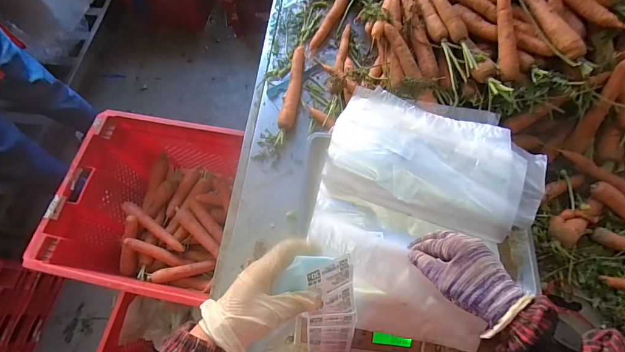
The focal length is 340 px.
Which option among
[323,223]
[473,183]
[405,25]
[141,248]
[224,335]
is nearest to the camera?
[224,335]

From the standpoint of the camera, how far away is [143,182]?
3.620 feet

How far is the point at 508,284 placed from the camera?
36.5cm

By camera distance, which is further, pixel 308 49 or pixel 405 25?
pixel 308 49

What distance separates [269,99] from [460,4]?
0.420 metres

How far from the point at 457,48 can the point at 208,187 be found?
0.774 metres

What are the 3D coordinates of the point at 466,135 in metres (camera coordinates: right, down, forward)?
(0.244, -0.065, 0.536)

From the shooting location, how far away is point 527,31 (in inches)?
24.06

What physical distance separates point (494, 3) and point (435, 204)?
1.365 ft

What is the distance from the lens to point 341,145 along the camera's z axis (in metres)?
0.523

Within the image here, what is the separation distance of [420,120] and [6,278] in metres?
1.394

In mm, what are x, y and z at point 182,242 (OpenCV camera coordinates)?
(-364, 186, 963)

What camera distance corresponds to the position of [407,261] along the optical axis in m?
0.446

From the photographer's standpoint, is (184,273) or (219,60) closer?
(184,273)

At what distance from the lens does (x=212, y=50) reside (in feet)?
5.976

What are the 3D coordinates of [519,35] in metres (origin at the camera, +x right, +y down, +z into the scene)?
(0.368, -0.250, 0.598)

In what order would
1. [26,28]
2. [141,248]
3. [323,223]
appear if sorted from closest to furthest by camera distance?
1. [323,223]
2. [141,248]
3. [26,28]

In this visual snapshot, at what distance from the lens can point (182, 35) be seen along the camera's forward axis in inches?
70.75

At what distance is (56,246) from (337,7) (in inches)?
34.15

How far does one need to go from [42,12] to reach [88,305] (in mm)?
1287

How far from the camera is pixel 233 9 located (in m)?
1.694

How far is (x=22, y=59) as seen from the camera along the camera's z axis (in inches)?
41.97

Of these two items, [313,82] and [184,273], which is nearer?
[313,82]
